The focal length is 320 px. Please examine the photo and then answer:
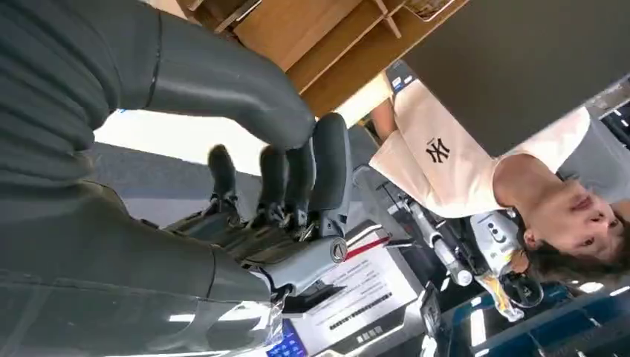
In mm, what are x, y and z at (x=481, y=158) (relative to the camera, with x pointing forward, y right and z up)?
(837, 435, 58)

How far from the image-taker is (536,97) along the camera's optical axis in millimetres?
286

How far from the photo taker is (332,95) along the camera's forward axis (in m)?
0.282

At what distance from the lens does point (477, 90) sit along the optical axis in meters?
0.314

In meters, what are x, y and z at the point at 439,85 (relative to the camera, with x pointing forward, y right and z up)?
(0.334, 0.129, 0.099)

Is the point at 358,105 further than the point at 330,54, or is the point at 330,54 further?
the point at 358,105

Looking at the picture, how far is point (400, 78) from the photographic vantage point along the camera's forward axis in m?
0.590

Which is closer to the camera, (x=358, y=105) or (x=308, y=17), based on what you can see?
(x=308, y=17)

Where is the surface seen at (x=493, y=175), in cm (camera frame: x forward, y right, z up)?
(82.4, 45.9, 1.3)

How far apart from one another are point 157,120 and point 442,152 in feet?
2.408

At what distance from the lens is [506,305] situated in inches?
73.97

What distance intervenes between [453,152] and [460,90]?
1.934ft

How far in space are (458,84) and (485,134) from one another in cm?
6.4

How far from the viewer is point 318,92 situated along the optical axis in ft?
0.944

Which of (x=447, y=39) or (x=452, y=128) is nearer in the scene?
(x=447, y=39)

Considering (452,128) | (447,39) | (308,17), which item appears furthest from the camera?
(452,128)

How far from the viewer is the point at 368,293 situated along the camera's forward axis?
24.493 ft

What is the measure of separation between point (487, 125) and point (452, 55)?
9.1 cm

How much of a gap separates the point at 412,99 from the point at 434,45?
1.989 feet

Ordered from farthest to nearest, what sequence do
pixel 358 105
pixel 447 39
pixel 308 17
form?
pixel 358 105, pixel 447 39, pixel 308 17

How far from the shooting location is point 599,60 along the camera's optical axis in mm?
271

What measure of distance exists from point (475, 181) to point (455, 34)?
1.938 feet

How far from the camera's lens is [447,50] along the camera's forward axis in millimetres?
341
